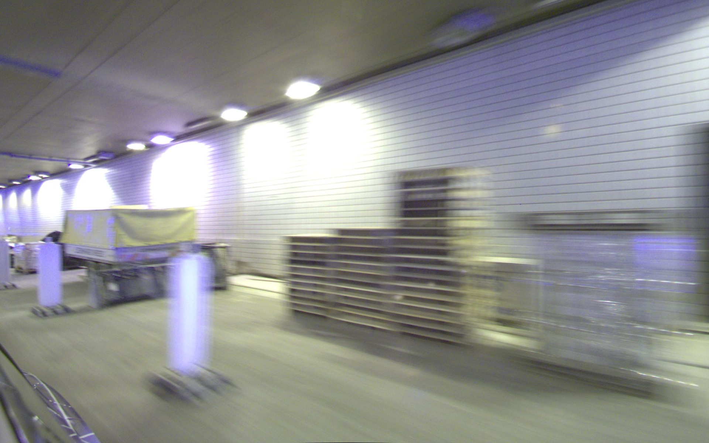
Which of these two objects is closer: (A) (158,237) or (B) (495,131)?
(B) (495,131)

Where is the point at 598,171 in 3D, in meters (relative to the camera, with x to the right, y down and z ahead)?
(3.42, -0.65, 5.06)

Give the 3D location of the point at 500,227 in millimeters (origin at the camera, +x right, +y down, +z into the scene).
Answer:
(2428, 117, 5885)

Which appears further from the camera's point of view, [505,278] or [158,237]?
[158,237]

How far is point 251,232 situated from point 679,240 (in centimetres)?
890

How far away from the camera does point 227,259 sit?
28.2ft

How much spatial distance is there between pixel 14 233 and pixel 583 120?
110ft

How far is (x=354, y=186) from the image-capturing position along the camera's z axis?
7.81 meters

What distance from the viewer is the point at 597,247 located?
3200mm

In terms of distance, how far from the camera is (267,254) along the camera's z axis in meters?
9.51

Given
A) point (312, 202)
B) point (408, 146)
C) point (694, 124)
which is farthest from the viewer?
point (312, 202)

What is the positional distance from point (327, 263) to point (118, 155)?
540 inches

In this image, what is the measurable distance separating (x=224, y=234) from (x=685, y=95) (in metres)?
10.1

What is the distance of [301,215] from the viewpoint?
29.0 ft

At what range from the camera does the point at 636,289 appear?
322 cm

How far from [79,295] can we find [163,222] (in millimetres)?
2286

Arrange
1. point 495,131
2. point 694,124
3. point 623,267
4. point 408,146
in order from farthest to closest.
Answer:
point 408,146
point 495,131
point 694,124
point 623,267

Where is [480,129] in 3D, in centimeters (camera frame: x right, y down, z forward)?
(218, -147, 612)

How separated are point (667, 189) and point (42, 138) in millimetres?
16318

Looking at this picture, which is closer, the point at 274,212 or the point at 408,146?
the point at 408,146

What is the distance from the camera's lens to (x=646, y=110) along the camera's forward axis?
4.73 metres

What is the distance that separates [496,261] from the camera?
4.96 meters

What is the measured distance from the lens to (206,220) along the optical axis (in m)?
11.5
